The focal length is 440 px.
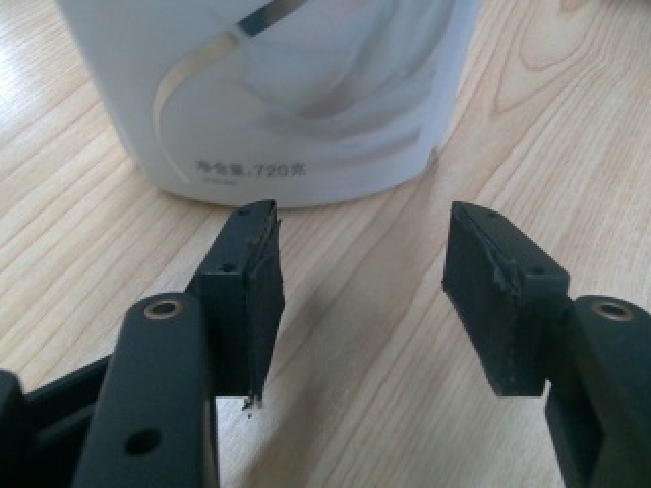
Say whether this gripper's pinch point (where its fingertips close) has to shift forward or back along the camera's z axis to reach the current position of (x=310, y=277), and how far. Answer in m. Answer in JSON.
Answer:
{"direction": "forward", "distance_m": 0.021}

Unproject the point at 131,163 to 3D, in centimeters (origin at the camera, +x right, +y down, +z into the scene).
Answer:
(-6.5, -2.7, 14.9)

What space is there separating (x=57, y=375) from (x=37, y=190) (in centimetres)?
6.2

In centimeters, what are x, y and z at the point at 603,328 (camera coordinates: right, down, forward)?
(4.2, 1.3, 6.5)

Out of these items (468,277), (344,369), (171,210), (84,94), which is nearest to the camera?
(468,277)

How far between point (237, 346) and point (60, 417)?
2.8 centimetres

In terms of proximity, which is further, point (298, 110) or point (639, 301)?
point (639, 301)

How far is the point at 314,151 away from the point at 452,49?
42 millimetres

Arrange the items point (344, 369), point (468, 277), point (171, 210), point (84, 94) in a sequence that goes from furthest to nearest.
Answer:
point (84, 94)
point (171, 210)
point (344, 369)
point (468, 277)

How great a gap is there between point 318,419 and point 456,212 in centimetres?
6.4

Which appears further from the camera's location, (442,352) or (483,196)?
(483,196)

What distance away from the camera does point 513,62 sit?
6.78 inches

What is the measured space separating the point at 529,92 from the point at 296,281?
0.380ft

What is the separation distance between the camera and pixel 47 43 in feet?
0.565

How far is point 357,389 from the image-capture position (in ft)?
0.388

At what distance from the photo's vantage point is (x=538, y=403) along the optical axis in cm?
11.7

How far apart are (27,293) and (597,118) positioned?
0.653 feet

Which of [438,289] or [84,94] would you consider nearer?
[438,289]

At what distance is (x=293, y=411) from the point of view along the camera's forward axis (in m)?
0.116

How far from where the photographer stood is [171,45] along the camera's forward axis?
91mm

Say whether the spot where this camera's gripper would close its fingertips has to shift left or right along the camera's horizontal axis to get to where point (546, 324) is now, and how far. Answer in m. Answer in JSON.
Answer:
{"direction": "right", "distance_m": 0.026}

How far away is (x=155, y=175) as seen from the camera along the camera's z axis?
13.3 cm

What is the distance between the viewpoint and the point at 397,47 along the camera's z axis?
0.096 metres

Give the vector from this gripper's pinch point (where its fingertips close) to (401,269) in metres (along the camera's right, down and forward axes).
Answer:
(0.011, 0.006, 0.022)

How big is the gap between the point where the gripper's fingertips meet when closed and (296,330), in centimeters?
3.3

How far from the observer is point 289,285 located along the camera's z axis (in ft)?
0.429

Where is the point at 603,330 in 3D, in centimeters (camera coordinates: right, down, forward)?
(4.2, 1.3, 6.5)
